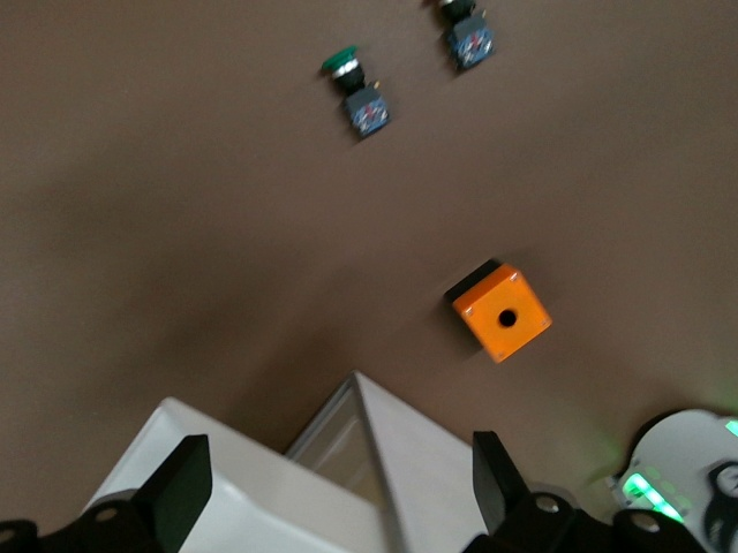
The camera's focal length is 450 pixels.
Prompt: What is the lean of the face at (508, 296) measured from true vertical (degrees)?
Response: 88

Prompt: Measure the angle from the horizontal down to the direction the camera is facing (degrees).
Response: 72

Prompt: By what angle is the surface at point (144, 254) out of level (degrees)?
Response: 0

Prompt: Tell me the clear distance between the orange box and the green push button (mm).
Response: 256

